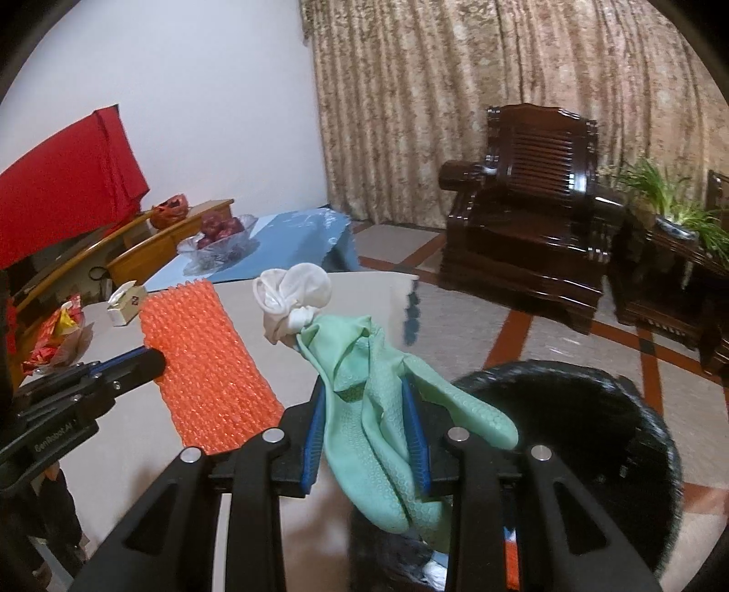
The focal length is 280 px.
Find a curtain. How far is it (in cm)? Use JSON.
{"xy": [455, 91], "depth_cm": 141.2}
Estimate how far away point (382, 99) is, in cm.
173.1
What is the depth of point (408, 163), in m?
1.96
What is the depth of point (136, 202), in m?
1.00
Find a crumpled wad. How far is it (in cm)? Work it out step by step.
Position in the image: (291, 296)
Opposite edges: (264, 314), (331, 295)
Apparent size = √((331 - 264)² + (314 - 295)²) = 70 px
True size ≈ 3.5 cm
Distance from the camera = focal length × true size / apparent size = 280 × 3.5 / 70 = 14.0 cm
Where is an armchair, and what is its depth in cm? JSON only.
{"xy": [533, 205], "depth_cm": 132.3}
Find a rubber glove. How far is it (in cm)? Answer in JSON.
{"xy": [387, 410], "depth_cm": 9.8}
